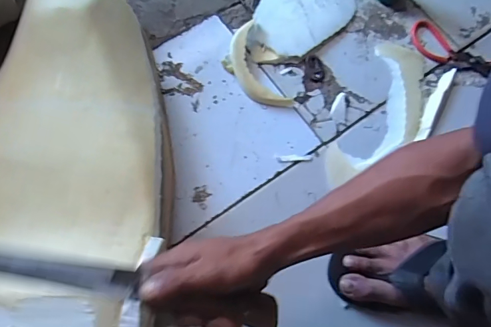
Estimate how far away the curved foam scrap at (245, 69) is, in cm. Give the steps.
Edge pixels: (247, 22), (290, 108)
Actual span: about 15.9 cm
Span in pixels = sqrt((290 - 247)^2 + (108 - 22)^2) = 96 px
Focal length: about 400 px
Depth = focal length * actual span / span in pixels = 400 * 15.9 / 96 = 66.2 cm
